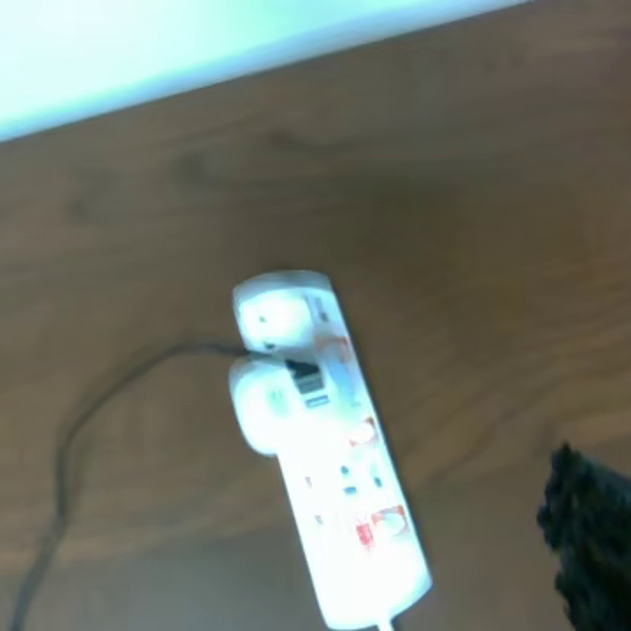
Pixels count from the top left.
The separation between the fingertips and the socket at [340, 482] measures 27 cm.
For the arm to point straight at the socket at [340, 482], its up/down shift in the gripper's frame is 17 cm down.
